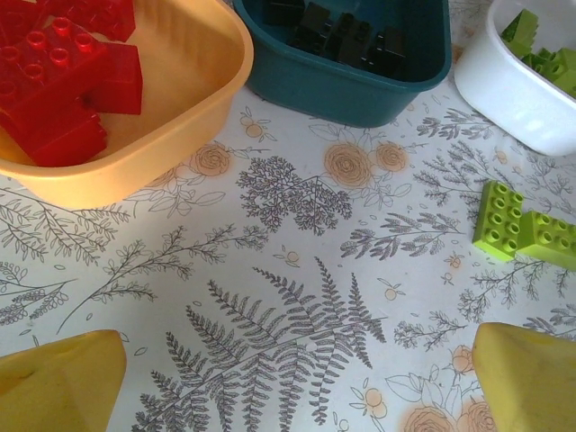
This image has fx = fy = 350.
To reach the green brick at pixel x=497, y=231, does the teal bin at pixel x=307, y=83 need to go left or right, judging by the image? Right.
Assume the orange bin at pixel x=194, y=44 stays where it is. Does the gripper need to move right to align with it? No.
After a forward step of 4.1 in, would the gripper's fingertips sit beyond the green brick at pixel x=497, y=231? No.
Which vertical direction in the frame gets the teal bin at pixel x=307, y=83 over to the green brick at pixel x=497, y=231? Down.
